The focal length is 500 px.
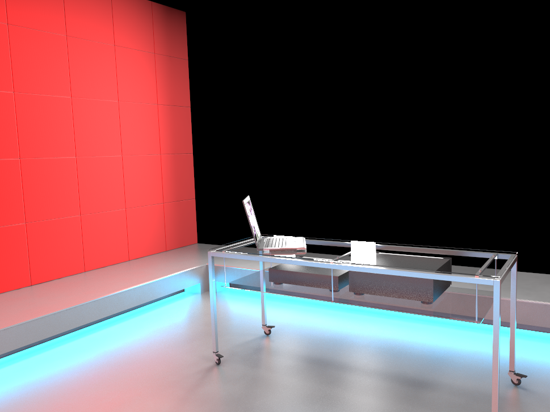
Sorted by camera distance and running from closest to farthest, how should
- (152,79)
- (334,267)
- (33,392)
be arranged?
(334,267) → (33,392) → (152,79)

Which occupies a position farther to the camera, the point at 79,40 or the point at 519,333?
the point at 79,40

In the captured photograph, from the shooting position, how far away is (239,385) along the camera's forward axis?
2677 millimetres

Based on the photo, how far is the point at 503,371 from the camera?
2743mm

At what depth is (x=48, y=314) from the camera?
3.21m

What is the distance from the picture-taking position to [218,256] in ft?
9.38

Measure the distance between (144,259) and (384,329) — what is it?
97.6 inches

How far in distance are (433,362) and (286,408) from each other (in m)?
0.98

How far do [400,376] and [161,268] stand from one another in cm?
243

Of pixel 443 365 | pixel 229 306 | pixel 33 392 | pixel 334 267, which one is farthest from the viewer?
pixel 229 306

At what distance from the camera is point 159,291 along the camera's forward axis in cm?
404

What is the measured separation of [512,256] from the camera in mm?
2447

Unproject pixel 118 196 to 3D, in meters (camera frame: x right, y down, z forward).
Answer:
(-1.45, -0.09, 4.67)

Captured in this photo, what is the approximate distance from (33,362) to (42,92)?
2114 mm

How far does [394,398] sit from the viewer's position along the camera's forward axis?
2492mm

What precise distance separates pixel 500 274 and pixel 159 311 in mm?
2708

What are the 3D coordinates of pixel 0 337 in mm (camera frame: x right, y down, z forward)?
(-1619, 775, 2945)

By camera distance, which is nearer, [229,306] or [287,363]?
[287,363]

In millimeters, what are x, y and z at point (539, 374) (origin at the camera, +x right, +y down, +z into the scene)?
(1417, 902, 2703)

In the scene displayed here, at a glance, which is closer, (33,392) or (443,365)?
(33,392)

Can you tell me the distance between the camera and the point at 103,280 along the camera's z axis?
4.05m

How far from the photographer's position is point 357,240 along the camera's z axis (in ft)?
15.1

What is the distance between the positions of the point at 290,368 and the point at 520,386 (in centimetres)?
120
